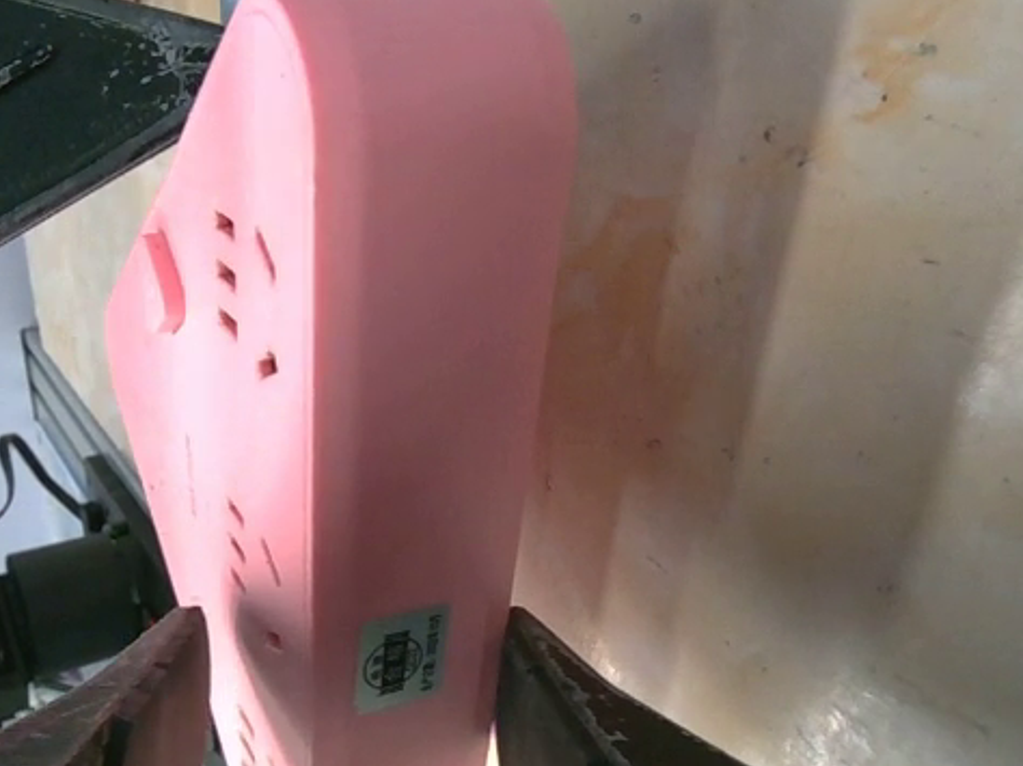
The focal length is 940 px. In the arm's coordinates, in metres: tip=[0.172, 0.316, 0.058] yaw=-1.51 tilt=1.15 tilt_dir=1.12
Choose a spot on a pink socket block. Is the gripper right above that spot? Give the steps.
Pink socket block: pixel (333, 303)
Going straight down, the gripper lands at: (578, 568)
Offset right in the image ≈ 0.034 m (measured in the arm's xy plane; from this camera angle, the point appears left of the landing spot)
Offset up in the image ≈ 0.059 m
Image right, in the arm's axes = (cos(yaw), sin(yaw)) = (cos(-1.51), sin(-1.51)) = (0.061, -0.998)
Image up, in the arm's axes = (-sin(yaw), cos(yaw)) = (0.998, 0.061)
Move = offset right × image right + offset up × image up = 0.034 × (0.061, -0.998) + 0.059 × (0.998, 0.061) = (0.061, -0.030) m
Target = tip + move = (0.172, 0.316) + (0.061, -0.030) = (0.233, 0.286) m
Distance to move = √(0.061² + (-0.030)²) = 0.068 m
Lined up (within 0.02 m)? 0.068 ≥ 0.02, so no
